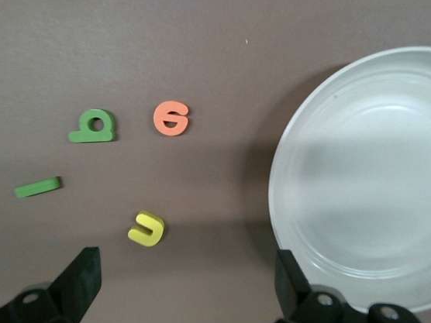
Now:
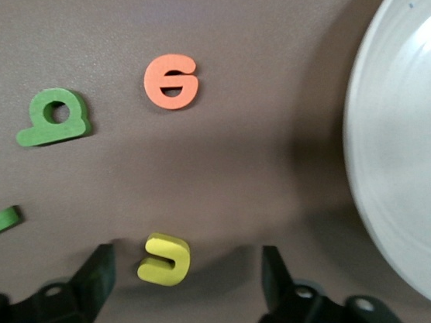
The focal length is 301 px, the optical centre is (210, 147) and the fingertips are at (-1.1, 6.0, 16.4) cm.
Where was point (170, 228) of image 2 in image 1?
[154, 209]
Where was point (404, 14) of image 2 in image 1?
[329, 101]
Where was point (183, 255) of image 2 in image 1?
[158, 228]
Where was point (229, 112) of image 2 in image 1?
[205, 142]
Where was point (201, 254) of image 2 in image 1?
[171, 229]
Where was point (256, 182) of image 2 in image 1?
[215, 189]
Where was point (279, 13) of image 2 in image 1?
[250, 85]
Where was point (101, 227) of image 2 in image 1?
[110, 200]
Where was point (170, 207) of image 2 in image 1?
[156, 196]
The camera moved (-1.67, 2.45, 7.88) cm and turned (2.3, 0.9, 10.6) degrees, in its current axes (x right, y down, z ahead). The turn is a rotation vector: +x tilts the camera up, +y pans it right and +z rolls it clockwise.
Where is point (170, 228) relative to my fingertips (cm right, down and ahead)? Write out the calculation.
Match in image 1: (154, 209)
Lens distortion: small
Corrected for the turn = (154, 209) rotated by (-2.3, -0.9, -10.6) degrees = (162, 232)
Shift in x = 162 - 170 = -8 px, too small to triangulate
Depth ≈ 15.5 cm
Right of the camera = (x - centre x) · depth / focal length = (170 - 210) · 15.5 / 301 = -2.1 cm
Down from the camera = (y - centre y) · depth / focal length = (228 - 147) · 15.5 / 301 = 4.2 cm
From the fingertips = (right, down, depth) - fingertips = (-2.1, 4.2, 15.5) - (-1.1, 6.0, 16.4) = (-1.0, -1.8, -0.9) cm
Between the fingers? no
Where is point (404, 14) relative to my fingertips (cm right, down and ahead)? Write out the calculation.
Match in image 1: (329, 101)
Lens distortion: small
Corrected for the turn = (329, 101) rotated by (-2.3, -0.9, -10.6) degrees = (314, 93)
Shift in x = 314 - 404 = -90 px
Pixels from centre = 314 - 210 = 104 px
Depth = (focal length · move right - pixels from centre · move ahead) / shift = (301 · (-1.67) - 104 · 7.88) / (-90) = (-502.67 - 819.52) / (-90) = -1322.19 / (-90) = 14.7 cm
Right of the camera ≈ 9.6 cm
Down from the camera ≈ -6.6 cm
From the fingertips = (right, down, depth) - fingertips = (9.6, -6.6, 14.7) - (-1.1, 6.0, 16.4) = (10.7, -12.6, -1.7) cm
Between the fingers? no
